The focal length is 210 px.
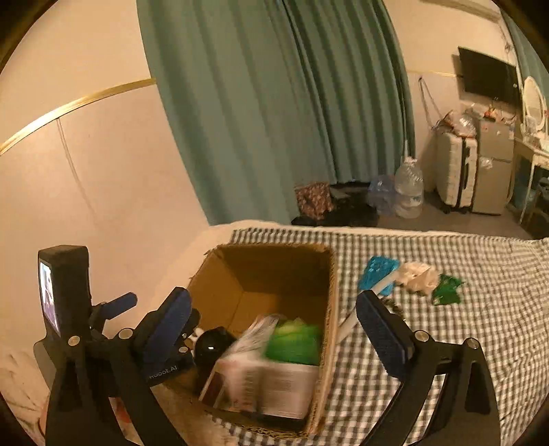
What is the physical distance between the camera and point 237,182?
3.032 feet

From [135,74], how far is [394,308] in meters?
0.870

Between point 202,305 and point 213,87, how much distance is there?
83.6 centimetres

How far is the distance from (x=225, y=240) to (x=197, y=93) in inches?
22.82

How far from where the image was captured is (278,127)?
1.218 metres

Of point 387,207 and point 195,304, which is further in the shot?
point 387,207

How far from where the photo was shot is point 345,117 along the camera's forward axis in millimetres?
1673

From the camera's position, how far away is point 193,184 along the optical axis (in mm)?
821

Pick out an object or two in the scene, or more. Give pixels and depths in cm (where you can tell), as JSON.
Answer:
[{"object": "green wrapper", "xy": [446, 290], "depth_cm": 28.9}, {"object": "open cardboard box", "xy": [329, 309]}, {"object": "black-and-white toy", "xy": [209, 345]}, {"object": "checked cloth", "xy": [452, 321]}, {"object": "white stick", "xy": [348, 326], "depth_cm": 33.3}, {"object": "blurred white-and-green packet", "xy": [275, 364]}]

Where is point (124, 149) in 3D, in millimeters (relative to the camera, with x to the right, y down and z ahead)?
(-393, -211, 423)

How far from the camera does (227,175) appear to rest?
86.8 cm

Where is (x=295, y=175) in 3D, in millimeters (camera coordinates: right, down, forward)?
(156, -403, 1516)

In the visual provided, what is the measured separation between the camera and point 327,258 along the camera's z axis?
1.080ft

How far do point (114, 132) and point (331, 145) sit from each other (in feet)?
6.060

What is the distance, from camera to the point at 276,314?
392mm

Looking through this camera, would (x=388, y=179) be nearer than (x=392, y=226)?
No

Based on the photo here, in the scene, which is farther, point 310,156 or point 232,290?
point 310,156

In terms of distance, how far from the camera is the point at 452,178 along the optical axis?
1.127 meters
